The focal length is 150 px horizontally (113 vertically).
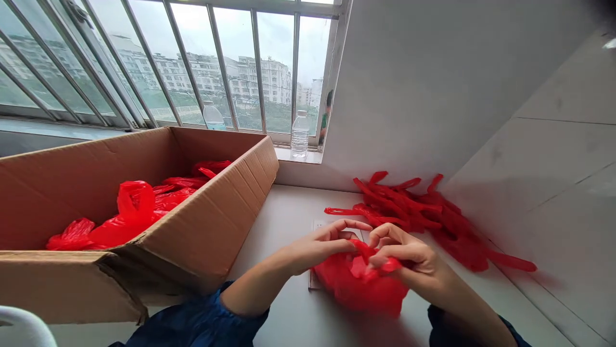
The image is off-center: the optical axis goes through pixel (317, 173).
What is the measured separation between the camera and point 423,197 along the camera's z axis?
617 millimetres

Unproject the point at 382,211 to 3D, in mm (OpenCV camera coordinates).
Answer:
(232, 181, 544)

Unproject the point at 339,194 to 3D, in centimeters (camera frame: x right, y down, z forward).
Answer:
(8.9, 11.5, 63.5)

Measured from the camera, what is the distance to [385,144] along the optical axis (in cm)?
61.6

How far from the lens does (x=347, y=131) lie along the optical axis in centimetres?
60.9

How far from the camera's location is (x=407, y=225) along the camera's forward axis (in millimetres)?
478

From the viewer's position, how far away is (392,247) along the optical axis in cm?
19.2

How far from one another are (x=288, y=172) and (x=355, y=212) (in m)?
0.325

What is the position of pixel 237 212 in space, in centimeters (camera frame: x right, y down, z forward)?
(-14.1, 9.1, 26.8)

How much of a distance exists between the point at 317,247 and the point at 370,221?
11.72 inches

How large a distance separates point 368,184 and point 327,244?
467 millimetres

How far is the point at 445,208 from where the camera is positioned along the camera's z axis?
1.703 ft

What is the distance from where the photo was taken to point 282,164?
0.611m

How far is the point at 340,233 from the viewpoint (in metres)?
0.250

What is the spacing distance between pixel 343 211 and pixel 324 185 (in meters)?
0.185

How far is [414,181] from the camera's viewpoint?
61.2 centimetres

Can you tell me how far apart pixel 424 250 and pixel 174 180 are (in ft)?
2.072
